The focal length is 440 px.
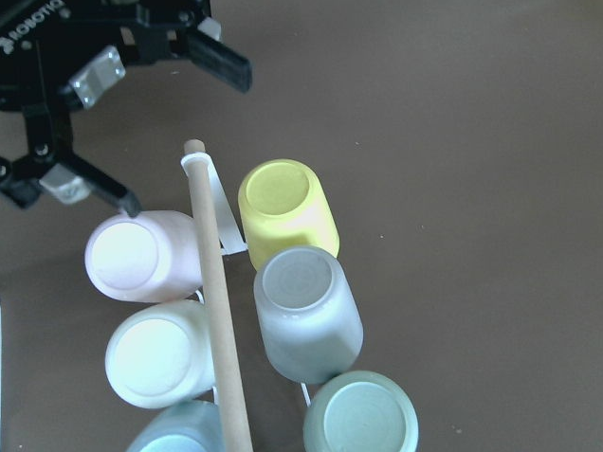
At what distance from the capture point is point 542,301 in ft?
1.363

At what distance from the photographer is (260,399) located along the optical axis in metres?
0.390

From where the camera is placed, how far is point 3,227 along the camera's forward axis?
47.6cm

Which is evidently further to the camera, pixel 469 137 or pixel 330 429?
pixel 469 137

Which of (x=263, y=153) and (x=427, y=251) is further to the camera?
(x=263, y=153)

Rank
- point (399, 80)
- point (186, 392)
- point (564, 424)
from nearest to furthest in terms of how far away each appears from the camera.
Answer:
point (186, 392) → point (564, 424) → point (399, 80)

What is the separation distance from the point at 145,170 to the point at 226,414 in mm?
349

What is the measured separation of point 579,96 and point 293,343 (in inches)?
18.73

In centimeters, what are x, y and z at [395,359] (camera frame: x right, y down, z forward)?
(8.6, 12.2, 39.9)

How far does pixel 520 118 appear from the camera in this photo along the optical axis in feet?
1.662

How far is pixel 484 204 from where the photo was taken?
1.516ft

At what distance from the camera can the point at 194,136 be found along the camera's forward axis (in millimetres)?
517

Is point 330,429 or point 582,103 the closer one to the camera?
point 330,429

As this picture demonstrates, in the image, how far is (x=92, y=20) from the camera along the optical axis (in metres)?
0.238

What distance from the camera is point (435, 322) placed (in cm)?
41.2

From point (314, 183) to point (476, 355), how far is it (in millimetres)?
235

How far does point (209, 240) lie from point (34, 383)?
10.73 inches

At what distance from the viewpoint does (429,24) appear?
58.0 cm

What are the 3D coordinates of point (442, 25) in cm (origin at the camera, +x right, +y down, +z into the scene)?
(18.6, -26.6, 57.8)

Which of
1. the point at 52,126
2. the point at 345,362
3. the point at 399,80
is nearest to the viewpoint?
the point at 52,126

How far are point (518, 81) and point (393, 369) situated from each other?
1.241 ft

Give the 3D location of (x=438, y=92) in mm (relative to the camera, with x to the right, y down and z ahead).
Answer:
(166, -162, 530)

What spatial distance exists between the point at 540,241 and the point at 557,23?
32.4 cm
